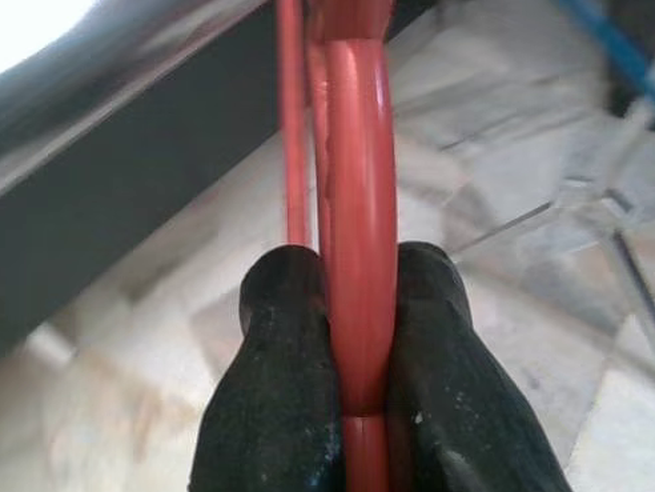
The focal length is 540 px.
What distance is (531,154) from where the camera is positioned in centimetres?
97.7

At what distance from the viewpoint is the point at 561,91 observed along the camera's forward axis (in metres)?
1.047

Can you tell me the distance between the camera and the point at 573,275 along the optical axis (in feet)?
2.783

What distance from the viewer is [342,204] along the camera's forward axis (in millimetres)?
69

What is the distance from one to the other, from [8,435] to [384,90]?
993mm

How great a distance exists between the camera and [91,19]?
7.3 cm

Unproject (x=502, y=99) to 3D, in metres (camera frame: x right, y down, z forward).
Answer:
(0.346, -0.289, 1.065)

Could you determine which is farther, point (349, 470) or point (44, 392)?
point (44, 392)

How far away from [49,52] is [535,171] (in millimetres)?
977

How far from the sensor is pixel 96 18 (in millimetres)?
74

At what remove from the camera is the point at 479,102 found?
1.073 metres

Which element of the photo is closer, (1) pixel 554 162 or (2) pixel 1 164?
(2) pixel 1 164

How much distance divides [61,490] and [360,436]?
895 mm

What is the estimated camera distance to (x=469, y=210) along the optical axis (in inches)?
36.86

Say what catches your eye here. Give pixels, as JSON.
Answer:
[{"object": "red hanger", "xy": [356, 198]}]

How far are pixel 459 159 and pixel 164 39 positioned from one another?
96.6 centimetres

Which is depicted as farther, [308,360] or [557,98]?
[557,98]

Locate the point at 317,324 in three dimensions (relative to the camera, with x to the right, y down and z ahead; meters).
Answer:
(-0.001, 0.011, 0.071)
